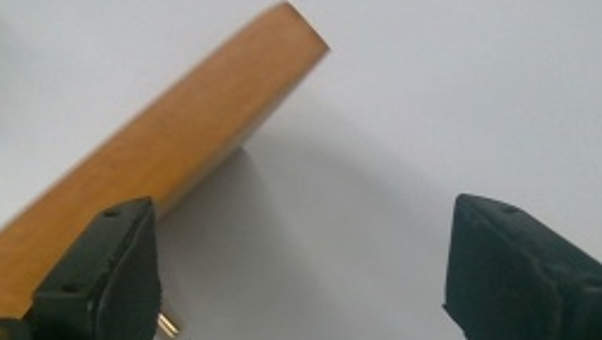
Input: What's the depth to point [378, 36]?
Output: The depth is 30.1 cm.
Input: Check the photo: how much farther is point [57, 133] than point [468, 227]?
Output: Close to 17.2 cm.
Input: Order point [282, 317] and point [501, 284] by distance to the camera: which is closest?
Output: Point [501, 284], it seems.
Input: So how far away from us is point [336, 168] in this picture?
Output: The camera is 26.0 cm from point [336, 168].
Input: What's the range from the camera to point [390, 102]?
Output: Close to 27.9 cm.
